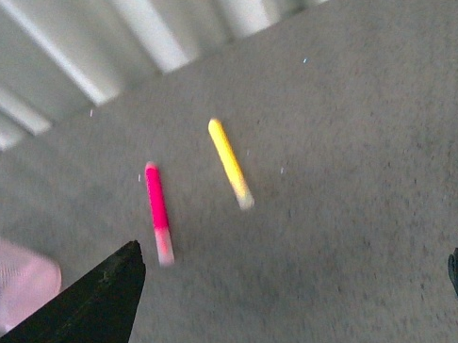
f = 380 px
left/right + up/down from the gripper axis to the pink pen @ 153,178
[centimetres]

It's 13.7 cm to the left and 16.5 cm down.

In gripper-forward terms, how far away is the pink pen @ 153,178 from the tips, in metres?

The pink pen @ 153,178 is 0.307 m ahead.

